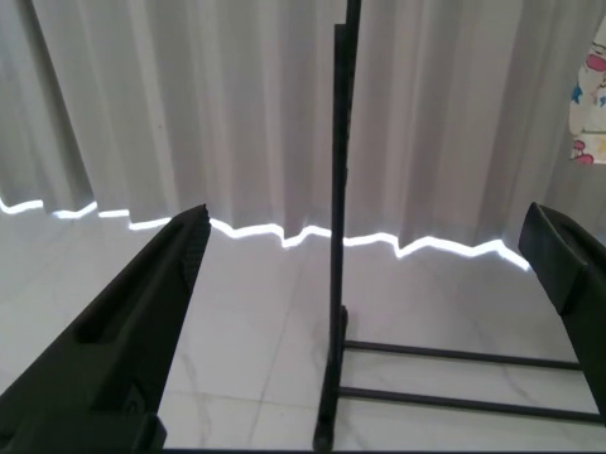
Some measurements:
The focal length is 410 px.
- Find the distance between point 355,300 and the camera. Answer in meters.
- about 1.17 metres
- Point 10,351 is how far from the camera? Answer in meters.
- about 1.02 metres
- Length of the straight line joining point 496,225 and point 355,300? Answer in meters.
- about 0.61 metres
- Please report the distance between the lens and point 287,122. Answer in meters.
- about 1.31 metres
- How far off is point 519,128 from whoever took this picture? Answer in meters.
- about 1.22 metres
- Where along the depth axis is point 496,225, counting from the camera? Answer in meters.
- about 1.39 metres
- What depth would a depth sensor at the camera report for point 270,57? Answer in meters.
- about 1.22 metres
